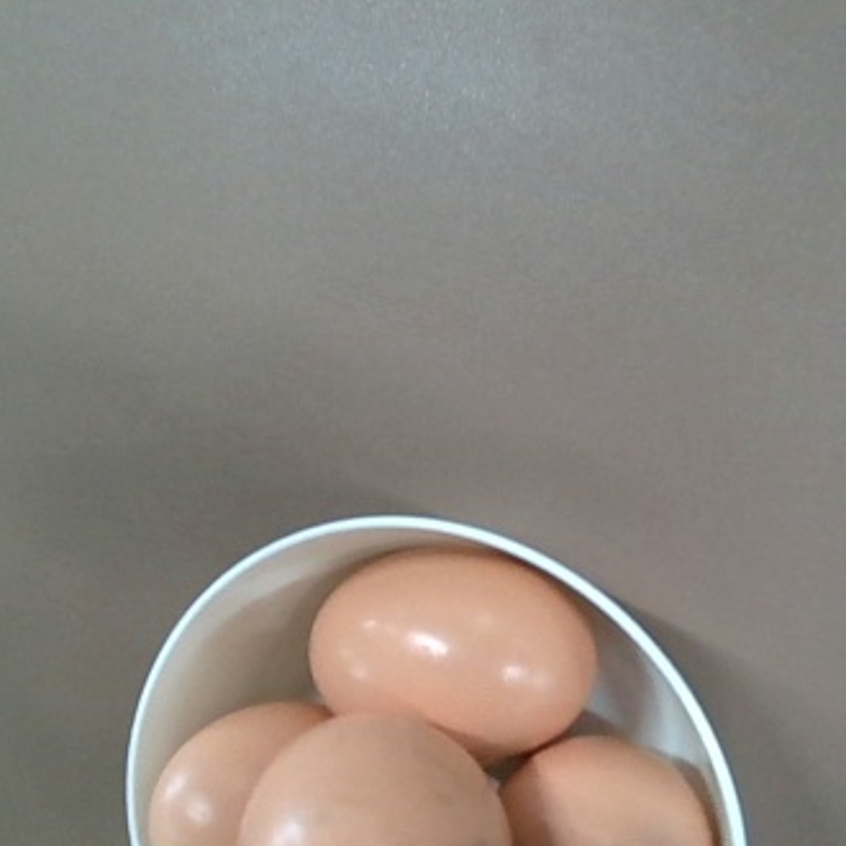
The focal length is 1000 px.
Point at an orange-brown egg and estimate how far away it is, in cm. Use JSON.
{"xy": [460, 639], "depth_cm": 17.8}
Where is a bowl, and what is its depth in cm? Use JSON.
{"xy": [237, 652], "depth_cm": 20.3}
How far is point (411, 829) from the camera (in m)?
0.151
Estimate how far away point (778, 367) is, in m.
0.192
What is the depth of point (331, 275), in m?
0.219
